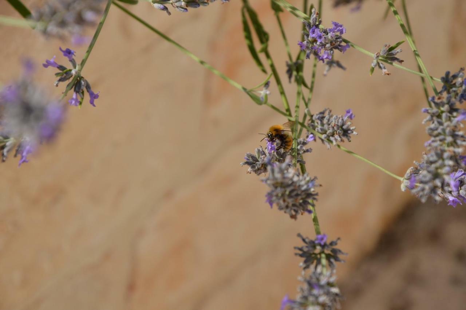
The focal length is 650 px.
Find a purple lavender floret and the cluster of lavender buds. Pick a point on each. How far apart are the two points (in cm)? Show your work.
Purple lavender floret: pixel (71, 75), depth ≈ 25.5 cm
Cluster of lavender buds: pixel (284, 177), depth ≈ 23.3 cm
Difference across the image ≈ 9.0 cm
Depth difference = 25.5 - 23.3 = 2.2 cm
Total distance = sqrt(difference across the image^2 + depth difference^2) = sqrt(9.0^2 + 2.2^2) = 9.3 cm
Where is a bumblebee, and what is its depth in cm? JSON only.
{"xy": [281, 135], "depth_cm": 29.4}
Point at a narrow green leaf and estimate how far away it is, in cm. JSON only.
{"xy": [250, 41], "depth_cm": 30.1}
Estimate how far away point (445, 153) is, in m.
0.23
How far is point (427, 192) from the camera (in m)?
0.24
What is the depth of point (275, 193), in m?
0.23
